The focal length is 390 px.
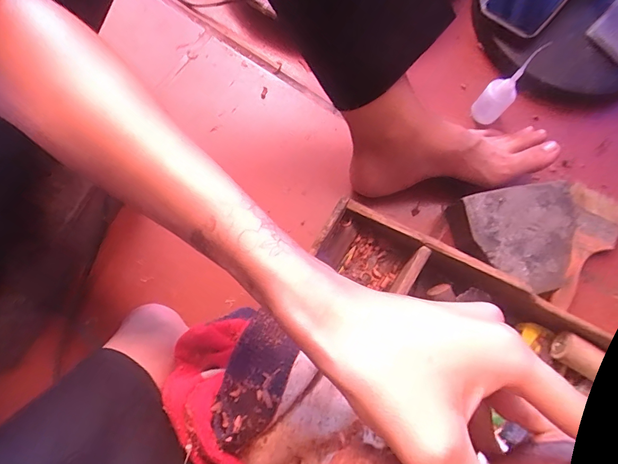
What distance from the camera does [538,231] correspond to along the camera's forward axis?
1.370 feet

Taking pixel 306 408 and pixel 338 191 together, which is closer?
pixel 306 408

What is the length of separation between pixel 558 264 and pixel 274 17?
0.442 meters

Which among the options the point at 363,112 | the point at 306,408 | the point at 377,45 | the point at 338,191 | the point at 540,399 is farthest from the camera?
the point at 338,191

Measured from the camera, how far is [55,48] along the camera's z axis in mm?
199

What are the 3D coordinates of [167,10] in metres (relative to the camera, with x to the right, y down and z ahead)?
(-0.196, -0.307, 0.548)

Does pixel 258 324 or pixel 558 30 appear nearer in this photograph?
pixel 258 324

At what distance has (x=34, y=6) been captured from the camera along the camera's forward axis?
20.2 cm

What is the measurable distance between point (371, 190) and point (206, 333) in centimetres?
26.1

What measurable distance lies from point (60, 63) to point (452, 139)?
0.343m

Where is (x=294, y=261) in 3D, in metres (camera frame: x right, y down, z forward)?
(-0.007, 0.014, 0.189)

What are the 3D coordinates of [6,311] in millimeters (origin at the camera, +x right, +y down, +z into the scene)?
(-299, 78, 389)

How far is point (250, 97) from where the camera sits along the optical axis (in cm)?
53.2

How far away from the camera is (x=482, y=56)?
1.677 ft

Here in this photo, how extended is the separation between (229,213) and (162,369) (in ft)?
0.736

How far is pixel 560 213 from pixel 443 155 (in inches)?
5.49

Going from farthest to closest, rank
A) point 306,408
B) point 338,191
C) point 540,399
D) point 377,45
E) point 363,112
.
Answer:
point 338,191, point 377,45, point 363,112, point 306,408, point 540,399

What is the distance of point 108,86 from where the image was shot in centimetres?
20.5

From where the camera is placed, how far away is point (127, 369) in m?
0.328

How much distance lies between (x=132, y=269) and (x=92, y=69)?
1.060 ft

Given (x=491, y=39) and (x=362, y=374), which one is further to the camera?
(x=491, y=39)

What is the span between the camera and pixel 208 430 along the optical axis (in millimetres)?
280

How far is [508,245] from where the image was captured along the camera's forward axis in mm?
419
